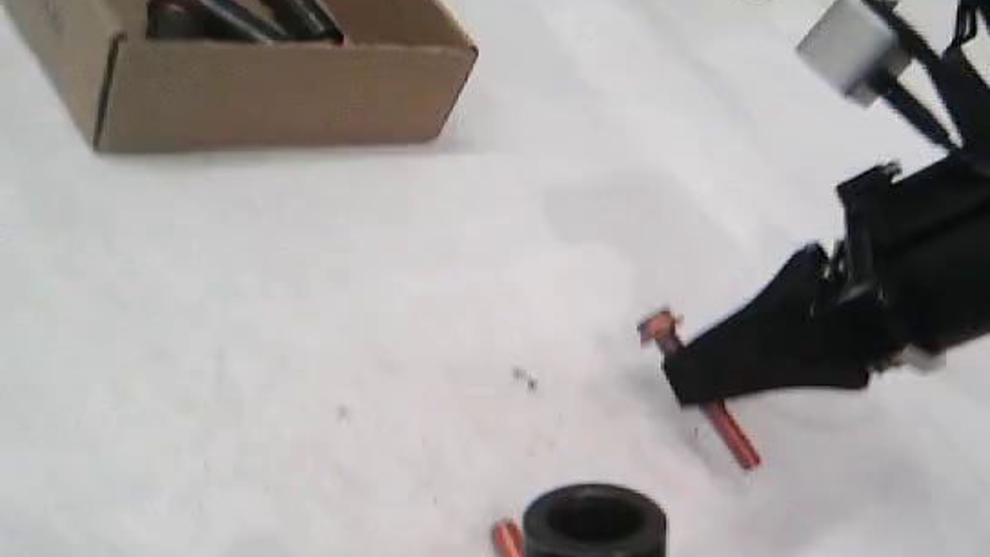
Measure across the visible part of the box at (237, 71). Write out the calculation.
True size ≈ 15.7 cm
Endpoints: (48, 71), (470, 71)
Apparent size = 470 − 48 = 422 px
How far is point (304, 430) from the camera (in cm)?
28.2
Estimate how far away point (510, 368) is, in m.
0.34
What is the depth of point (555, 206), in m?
0.43
